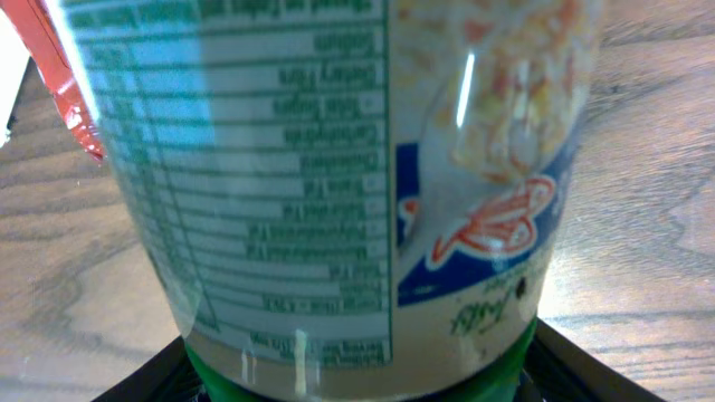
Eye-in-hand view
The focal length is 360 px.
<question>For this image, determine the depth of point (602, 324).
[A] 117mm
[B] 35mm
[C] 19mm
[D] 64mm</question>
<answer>[A]</answer>
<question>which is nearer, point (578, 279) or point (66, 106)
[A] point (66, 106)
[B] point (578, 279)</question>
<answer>[A]</answer>
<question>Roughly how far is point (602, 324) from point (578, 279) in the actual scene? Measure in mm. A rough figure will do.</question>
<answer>21mm</answer>
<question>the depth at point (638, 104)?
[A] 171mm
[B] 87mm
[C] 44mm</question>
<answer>[B]</answer>
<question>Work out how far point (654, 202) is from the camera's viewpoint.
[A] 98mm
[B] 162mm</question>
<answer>[A]</answer>
